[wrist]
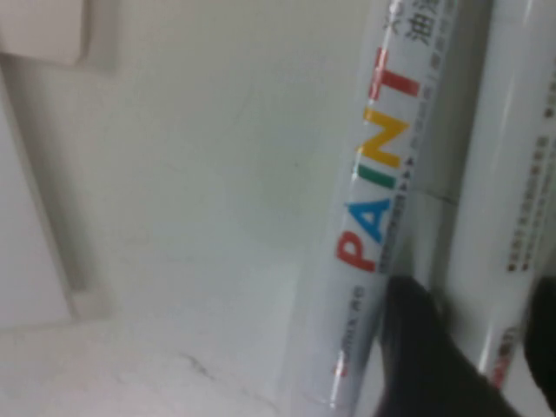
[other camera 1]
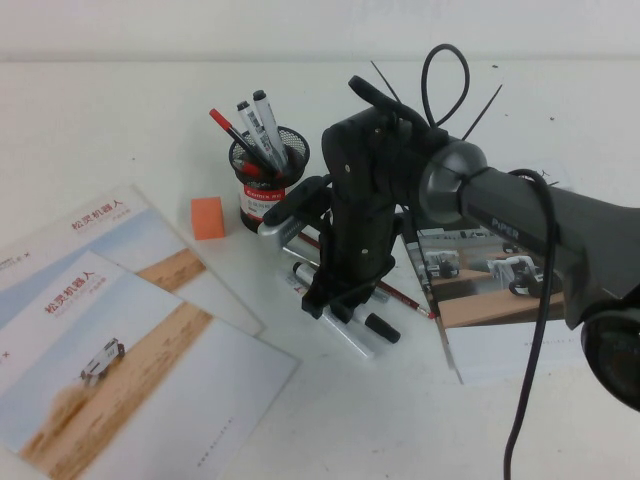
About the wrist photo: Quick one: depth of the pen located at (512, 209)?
9.7 centimeters
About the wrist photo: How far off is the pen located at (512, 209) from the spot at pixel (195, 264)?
7.0 centimeters
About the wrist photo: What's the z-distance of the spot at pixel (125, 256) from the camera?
12.6 centimeters
